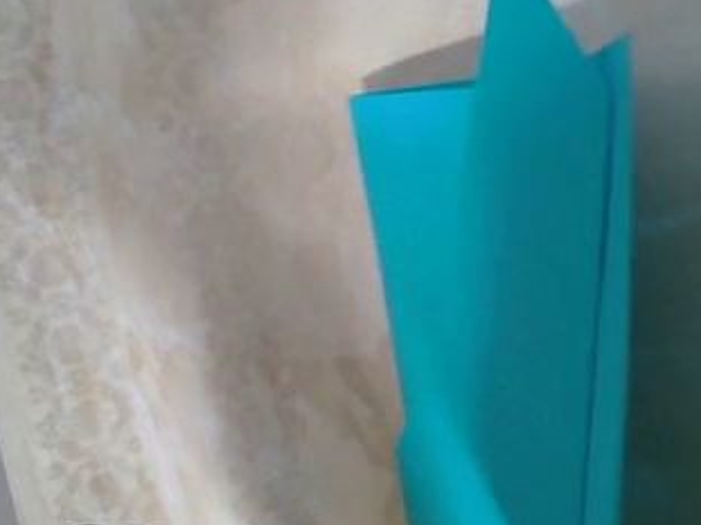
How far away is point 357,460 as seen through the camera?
16.1cm

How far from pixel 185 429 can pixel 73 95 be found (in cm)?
10.0

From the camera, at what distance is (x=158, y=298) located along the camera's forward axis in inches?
9.40

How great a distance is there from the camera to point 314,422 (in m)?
0.173

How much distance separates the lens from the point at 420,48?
0.116 metres

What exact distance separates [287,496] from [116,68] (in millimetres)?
111

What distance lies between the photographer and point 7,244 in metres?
0.402

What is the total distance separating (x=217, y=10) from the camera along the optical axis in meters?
0.166

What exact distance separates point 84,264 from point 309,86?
173 mm

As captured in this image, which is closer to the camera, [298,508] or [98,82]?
[298,508]

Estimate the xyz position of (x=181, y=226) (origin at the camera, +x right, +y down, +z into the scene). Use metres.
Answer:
(-0.038, -0.008, 0.211)

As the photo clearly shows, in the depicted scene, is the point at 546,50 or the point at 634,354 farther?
the point at 634,354

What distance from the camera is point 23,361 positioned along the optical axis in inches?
17.40

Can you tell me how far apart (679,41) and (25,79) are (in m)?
0.269

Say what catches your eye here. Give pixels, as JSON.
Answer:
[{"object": "layered paper", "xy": [503, 291]}]

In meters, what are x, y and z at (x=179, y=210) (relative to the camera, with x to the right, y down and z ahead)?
(-0.039, -0.012, 0.210)

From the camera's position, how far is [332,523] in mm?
177

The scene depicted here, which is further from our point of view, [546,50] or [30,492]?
[30,492]
